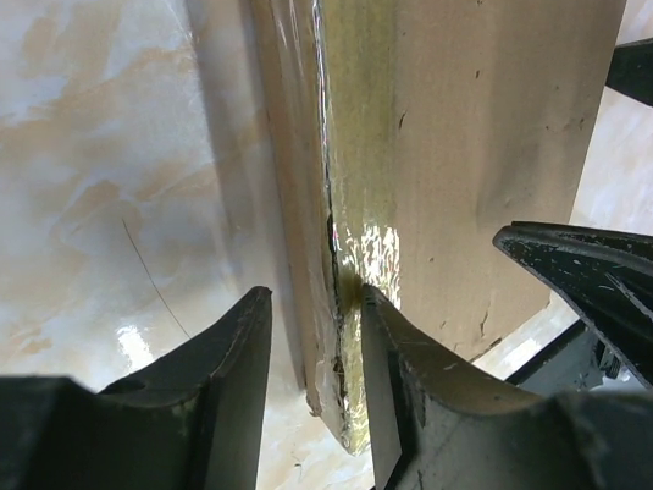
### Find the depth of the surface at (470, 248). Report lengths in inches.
7.0 inches

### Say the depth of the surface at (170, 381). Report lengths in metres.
0.076 metres

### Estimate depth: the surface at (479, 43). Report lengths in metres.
0.133 metres

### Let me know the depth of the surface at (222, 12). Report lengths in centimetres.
11.9 centimetres

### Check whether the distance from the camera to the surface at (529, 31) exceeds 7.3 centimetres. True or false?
true

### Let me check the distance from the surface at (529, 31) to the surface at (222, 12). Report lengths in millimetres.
91 millimetres

